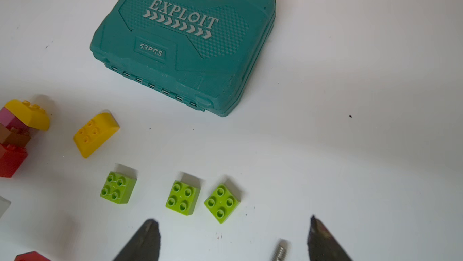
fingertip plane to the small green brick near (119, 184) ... 166 mm
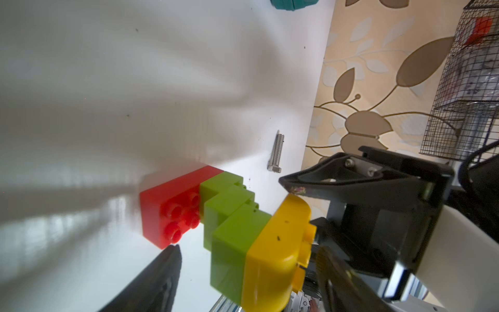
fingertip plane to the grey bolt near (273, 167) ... 191 mm
